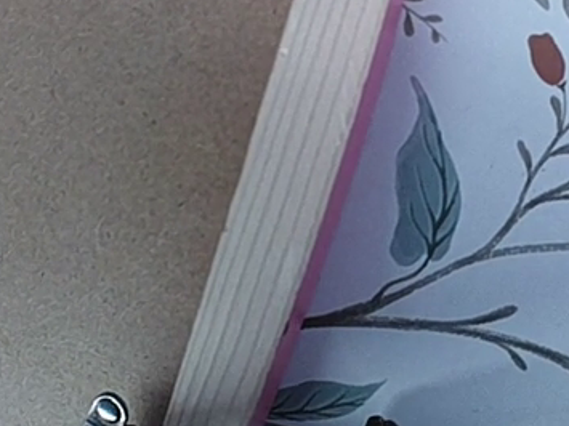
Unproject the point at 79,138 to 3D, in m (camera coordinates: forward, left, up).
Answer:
(0.110, 0.043, 0.016)

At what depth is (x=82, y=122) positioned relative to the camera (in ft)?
0.359

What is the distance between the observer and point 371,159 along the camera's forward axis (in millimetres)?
98

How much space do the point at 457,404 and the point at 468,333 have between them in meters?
0.014

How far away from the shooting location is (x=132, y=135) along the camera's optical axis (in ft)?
0.351

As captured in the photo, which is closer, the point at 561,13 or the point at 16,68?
the point at 561,13

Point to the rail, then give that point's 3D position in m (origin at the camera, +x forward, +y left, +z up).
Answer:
(311,144), at (0.092, -0.005, 0.012)

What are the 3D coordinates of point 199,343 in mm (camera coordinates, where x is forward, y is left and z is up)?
(99, 16, -24)

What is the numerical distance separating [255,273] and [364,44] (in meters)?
0.044

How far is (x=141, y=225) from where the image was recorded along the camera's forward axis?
107mm

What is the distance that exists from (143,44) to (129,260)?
0.045 meters

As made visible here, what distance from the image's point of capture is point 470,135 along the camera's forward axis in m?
0.093

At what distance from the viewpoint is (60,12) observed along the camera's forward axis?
110 mm

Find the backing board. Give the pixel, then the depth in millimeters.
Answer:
(0,144), 114 millimeters

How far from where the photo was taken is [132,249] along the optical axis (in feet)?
0.353

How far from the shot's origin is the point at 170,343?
106 mm

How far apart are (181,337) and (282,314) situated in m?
0.024

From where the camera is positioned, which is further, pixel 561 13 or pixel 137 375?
pixel 137 375

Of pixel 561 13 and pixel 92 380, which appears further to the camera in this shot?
pixel 92 380
